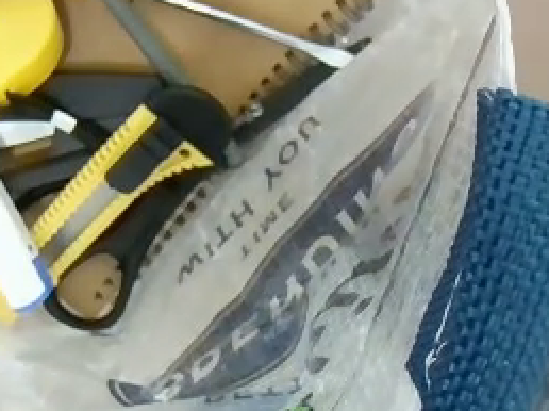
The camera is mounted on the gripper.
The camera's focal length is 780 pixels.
Between the point at [62, 122] and the point at [530, 248], the nearer to the camera turns out to be the point at [530, 248].
Measured from the camera, the point at [233, 69] is 6.8 in away.
From the viewpoint of this photo, the point at [179, 81] is 6.7 in away.
